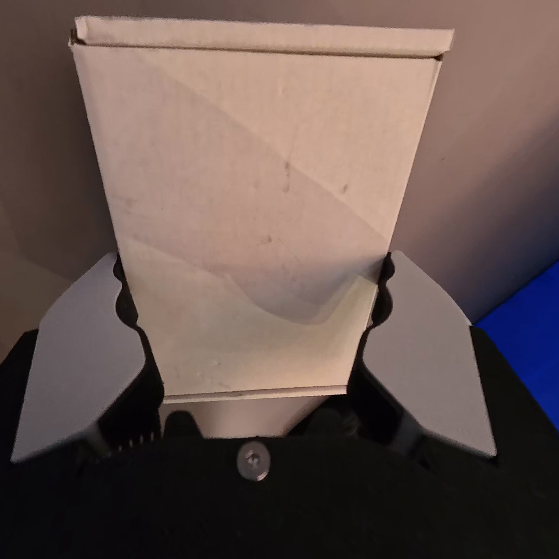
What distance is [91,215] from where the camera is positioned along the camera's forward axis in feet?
0.48

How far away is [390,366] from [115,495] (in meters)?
0.06

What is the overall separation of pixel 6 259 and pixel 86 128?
9.4cm

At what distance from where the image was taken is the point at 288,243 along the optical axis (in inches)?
4.36

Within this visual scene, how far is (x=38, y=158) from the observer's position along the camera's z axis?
127 mm

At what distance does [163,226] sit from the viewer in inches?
3.92

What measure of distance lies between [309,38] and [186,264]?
8.2 cm

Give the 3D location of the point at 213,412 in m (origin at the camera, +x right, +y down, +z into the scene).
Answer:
(-0.059, 0.113, 0.253)

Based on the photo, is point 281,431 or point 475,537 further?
point 281,431

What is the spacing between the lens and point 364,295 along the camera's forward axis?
0.13 m

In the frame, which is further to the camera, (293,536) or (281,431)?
(281,431)

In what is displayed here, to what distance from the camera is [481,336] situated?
8.6cm

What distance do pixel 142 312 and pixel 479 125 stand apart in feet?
0.61

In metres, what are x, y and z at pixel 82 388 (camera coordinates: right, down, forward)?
(-0.046, 0.025, 0.065)

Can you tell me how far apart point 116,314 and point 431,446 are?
8.5 centimetres

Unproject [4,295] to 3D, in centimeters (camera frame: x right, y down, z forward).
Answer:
(-16.9, 0.9, 16.5)

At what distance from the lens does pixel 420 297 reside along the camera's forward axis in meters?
0.10

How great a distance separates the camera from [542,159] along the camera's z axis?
16.3cm

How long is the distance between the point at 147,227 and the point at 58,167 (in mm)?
79

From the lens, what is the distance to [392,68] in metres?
0.08
